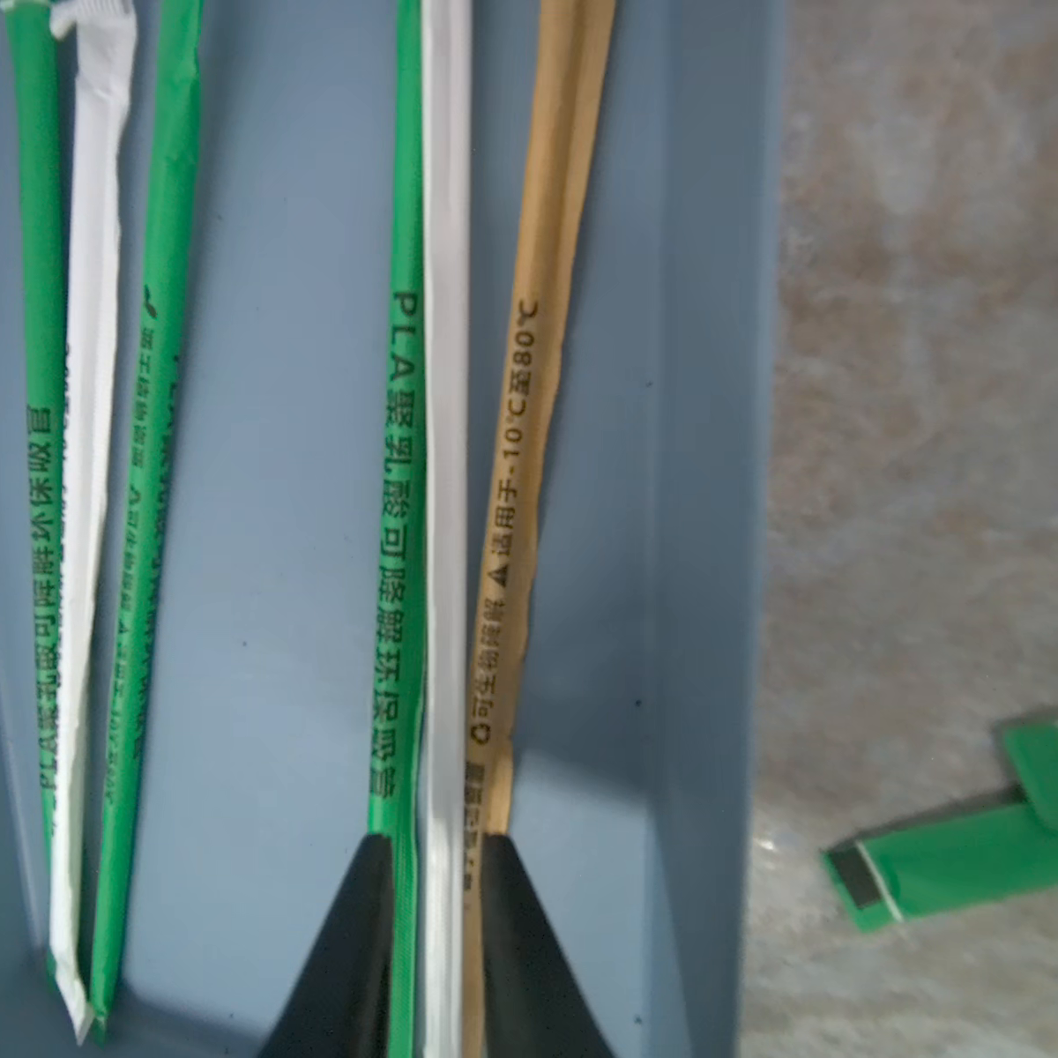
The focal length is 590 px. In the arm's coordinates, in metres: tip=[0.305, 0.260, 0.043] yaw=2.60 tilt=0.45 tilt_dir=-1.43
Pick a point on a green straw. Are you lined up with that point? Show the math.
Green straw: pixel (406, 459)
Spot straight below the gripper: (490, 788)
Gap right in the picture ≈ -0.015 m
Gap up in the picture ≈ 0.061 m
Picture right, in the arm's axes = (cos(yaw), sin(yaw)) = (cos(2.60), sin(2.60)) = (-0.857, 0.516)
Picture up, in the arm's axes = (-sin(yaw), cos(yaw)) = (-0.516, -0.857)
Move = gap right · picture right + gap up · picture up = -0.015 · (-0.857, 0.516) + 0.061 · (-0.516, -0.857) = (-0.019, -0.060) m
Target = tip + move = (0.305, 0.260) + (-0.019, -0.060) = (0.286, 0.200) m
Distance to move = √((-0.019)² + (-0.060)²) = 0.063 m
Lined up (within 0.02 m)? 0.063 ≥ 0.02, so no
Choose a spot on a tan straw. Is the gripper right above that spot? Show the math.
Tan straw: pixel (540, 367)
Spot straight below the gripper: (490, 788)
Gap right in the picture ≈ 0.009 m
Gap up in the picture ≈ 0.076 m
Picture right, in the arm's axes = (cos(yaw), sin(yaw)) = (cos(2.60), sin(2.60)) = (-0.857, 0.516)
Picture up, in the arm's axes = (-sin(yaw), cos(yaw)) = (-0.516, -0.857)
Move = gap right · picture right + gap up · picture up = 0.009 · (-0.857, 0.516) + 0.076 · (-0.516, -0.857) = (-0.047, -0.060) m
Target = tip + move = (0.305, 0.260) + (-0.047, -0.060) = (0.258, 0.200) m
Distance to move = √((-0.047)² + (-0.060)²) = 0.076 m
Lined up (within 0.02 m)? 0.076 ≥ 0.02, so no
